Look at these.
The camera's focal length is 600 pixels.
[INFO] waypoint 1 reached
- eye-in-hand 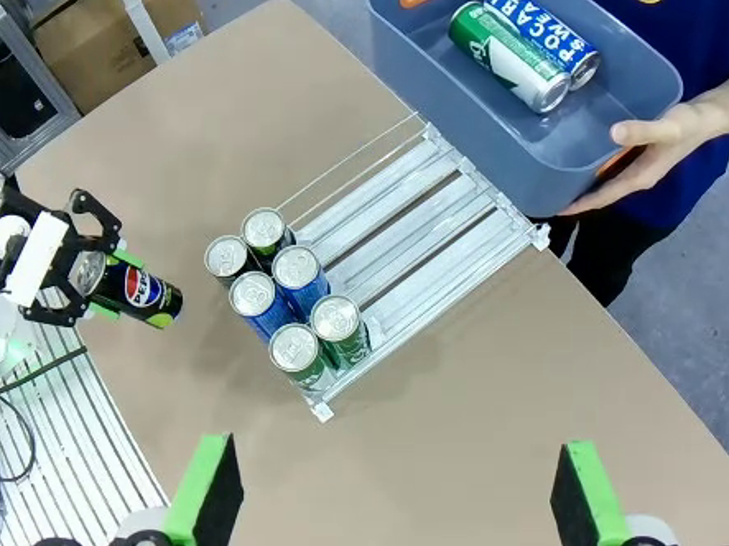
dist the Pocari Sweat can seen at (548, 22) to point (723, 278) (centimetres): 147
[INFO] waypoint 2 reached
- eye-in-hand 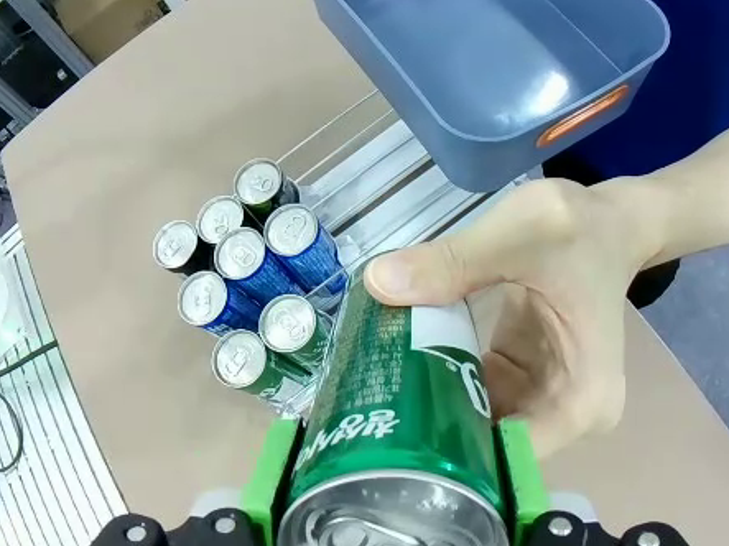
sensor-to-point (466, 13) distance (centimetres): 49
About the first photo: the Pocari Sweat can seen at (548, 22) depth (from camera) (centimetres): 56
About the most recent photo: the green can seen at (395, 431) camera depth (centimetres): 12
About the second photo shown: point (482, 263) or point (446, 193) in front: point (482, 263)
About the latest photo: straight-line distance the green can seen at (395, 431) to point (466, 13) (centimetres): 46
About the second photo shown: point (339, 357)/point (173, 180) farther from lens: point (173, 180)
